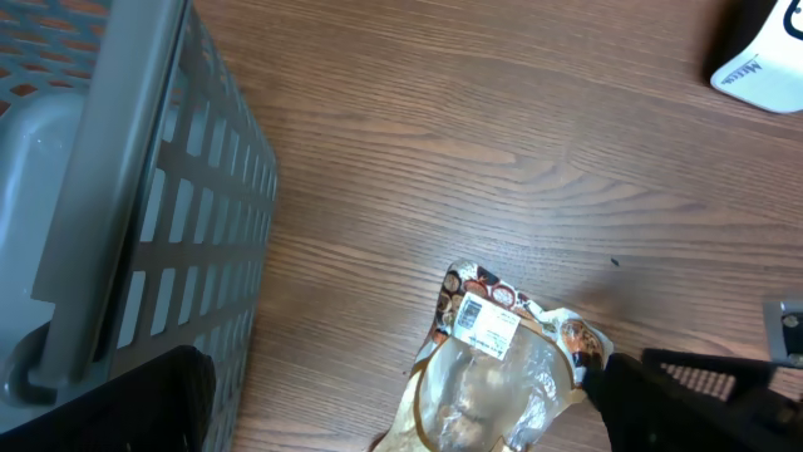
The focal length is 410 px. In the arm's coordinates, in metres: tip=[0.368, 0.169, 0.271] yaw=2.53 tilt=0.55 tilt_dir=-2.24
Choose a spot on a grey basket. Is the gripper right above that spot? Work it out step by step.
Grey basket: at (138, 161)
Going straight down, the gripper lands at: (392, 294)
Gap right in the image ≈ -0.071 m
Gap up in the image ≈ 0.052 m
Image right, in the arm's axes = (cos(yaw), sin(yaw)) = (cos(2.53), sin(2.53)) = (-0.819, 0.574)
Image up, in the arm's axes = (-sin(yaw), cos(yaw)) = (-0.574, -0.819)
Move = gap right × image right + gap up × image up = -0.071 × (-0.819, 0.574) + 0.052 × (-0.574, -0.819) = (0.028, -0.083) m
Goal = tip + move = (0.368, 0.169) + (0.028, -0.083) = (0.396, 0.086) m
Length of the move = √(0.028² + (-0.083)²) = 0.088 m
Lined up (within 0.02 m)? 0.088 ≥ 0.02, so no
